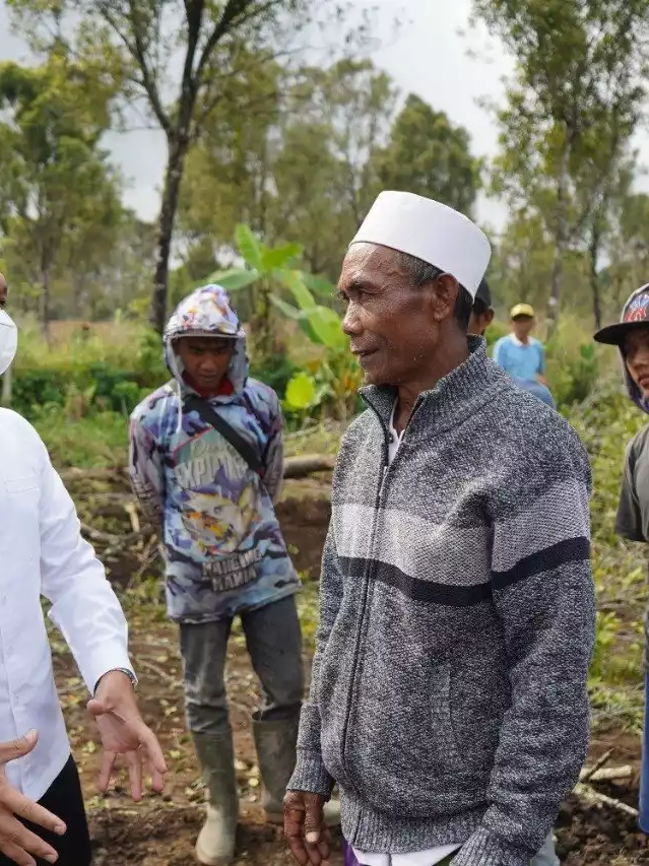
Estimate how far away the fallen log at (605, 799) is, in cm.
352.7
